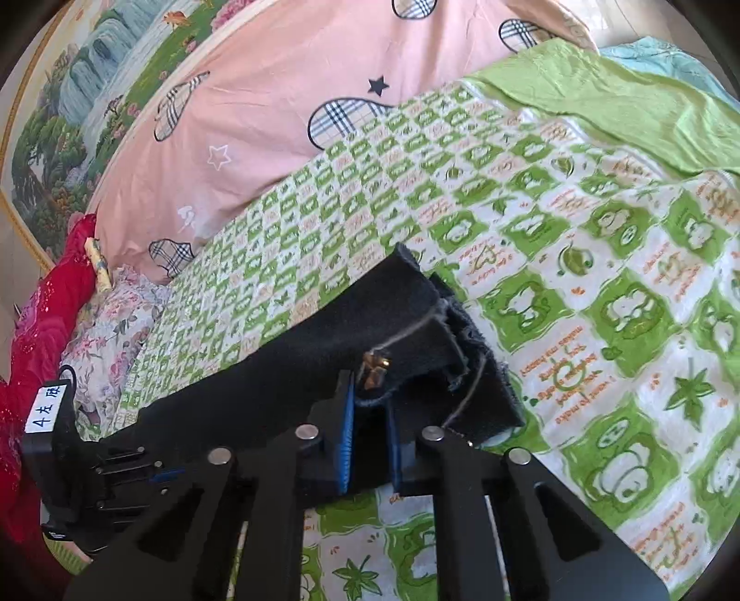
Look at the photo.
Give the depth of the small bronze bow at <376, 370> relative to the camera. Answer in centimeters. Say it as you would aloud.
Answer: Eleven centimetres
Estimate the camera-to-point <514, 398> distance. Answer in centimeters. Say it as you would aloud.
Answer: Ten centimetres
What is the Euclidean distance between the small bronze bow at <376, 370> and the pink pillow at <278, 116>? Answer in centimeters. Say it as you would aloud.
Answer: Fifty-seven centimetres
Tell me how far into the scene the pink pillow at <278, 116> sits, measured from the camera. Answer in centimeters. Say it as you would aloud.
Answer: Forty-seven centimetres
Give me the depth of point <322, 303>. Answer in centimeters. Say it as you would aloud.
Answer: Twenty-seven centimetres
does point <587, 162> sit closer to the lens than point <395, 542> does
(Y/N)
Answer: N
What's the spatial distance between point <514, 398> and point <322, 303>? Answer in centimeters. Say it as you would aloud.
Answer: Twenty centimetres
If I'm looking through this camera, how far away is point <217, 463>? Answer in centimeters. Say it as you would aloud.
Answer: Six centimetres
